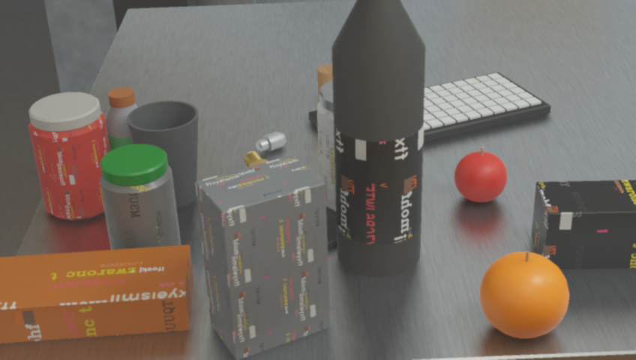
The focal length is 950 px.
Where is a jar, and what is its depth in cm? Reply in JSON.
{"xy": [139, 198], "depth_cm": 94.7}
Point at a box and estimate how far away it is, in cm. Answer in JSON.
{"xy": [265, 254], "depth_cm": 82.2}
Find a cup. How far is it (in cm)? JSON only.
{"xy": [171, 140], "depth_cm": 104.6}
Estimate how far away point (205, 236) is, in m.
0.845
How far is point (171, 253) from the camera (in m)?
0.943
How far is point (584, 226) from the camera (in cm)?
94.1
